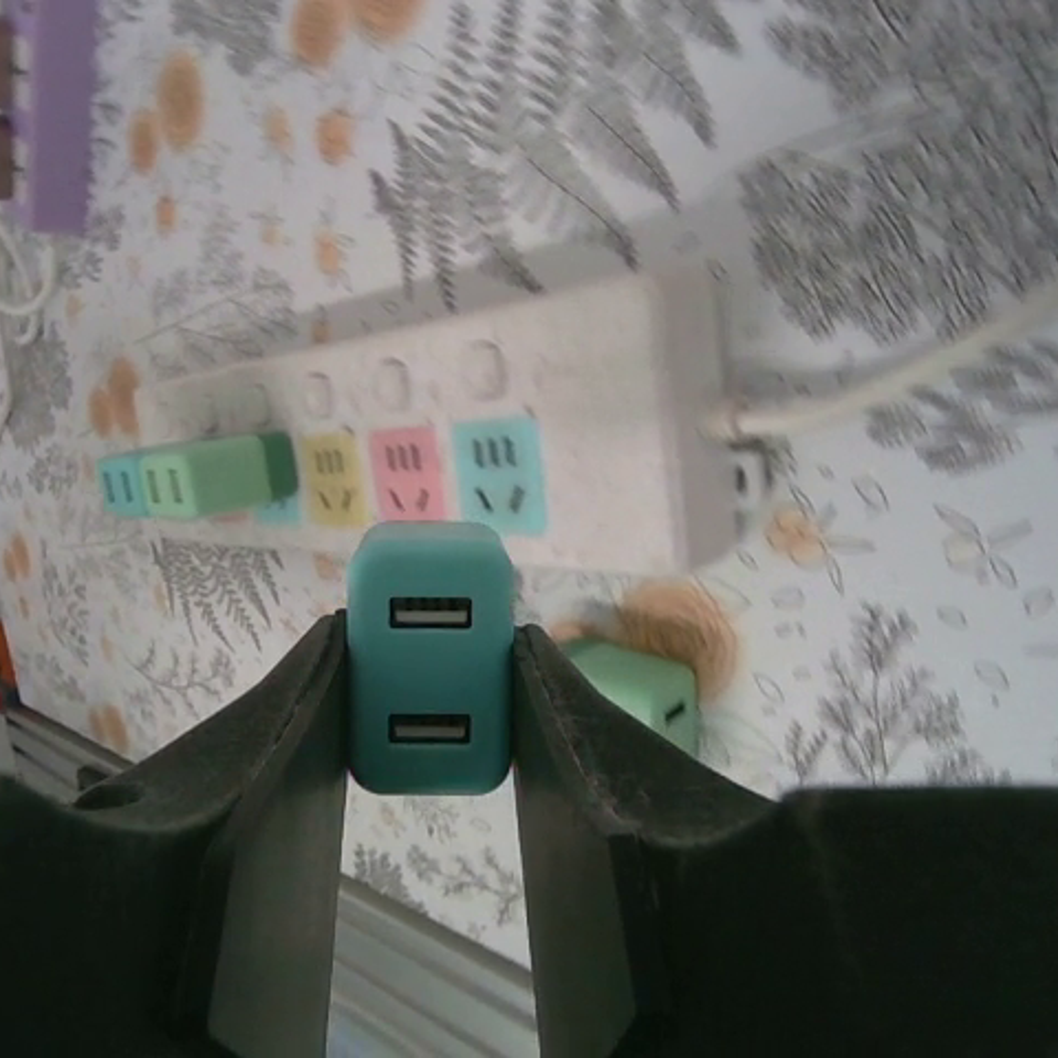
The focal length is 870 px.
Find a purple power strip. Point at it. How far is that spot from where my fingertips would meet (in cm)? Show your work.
Where the fingertips would meet: pixel (432, 637), depth: about 14.9 cm
Purple power strip: pixel (54, 31), depth: about 42.5 cm
Ahead = object depth - fingertip depth = 42.5 - 14.9 = 27.6 cm
Right of the fingertips: about -19.1 cm
Down from the fingertips: about -26.3 cm
Total distance = sqrt(ahead^2 + right^2 + down^2) = sqrt(27.6^2 + (-19.1)^2 + (-26.3)^2) = 42.6 cm
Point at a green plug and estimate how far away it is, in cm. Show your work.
Pixel: (655, 688)
Opposite edges: (583, 640), (700, 718)
Size in pixels = sqrt((700 - 583)^2 + (718 - 640)^2) = 141 px
Real size: about 4.3 cm
Depth = focal length * real size / size in pixels = 870 * 4.3 / 141 = 26.5 cm
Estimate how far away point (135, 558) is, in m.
0.544
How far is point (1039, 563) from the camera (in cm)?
18.8
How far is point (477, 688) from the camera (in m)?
0.133
